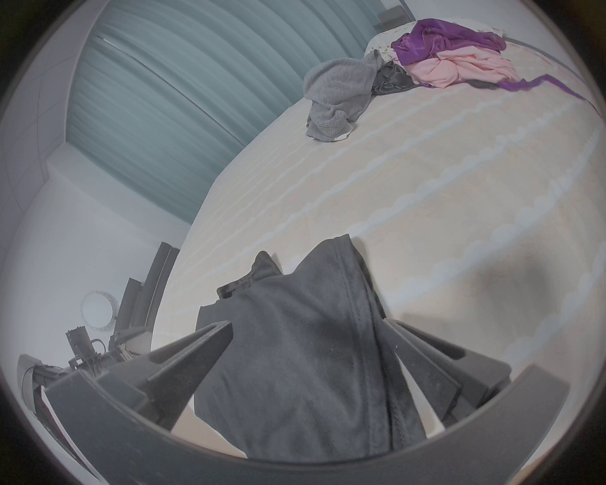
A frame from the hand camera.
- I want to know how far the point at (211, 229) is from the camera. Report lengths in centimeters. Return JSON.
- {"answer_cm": 54}
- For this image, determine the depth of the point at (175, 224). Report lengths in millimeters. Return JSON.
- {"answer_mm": 2082}
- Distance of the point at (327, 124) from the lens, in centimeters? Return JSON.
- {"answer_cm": 25}
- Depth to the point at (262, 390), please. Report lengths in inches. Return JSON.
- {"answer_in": 5}
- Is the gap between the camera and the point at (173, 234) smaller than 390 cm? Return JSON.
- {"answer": true}
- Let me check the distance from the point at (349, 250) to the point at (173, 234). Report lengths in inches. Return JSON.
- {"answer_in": 107}
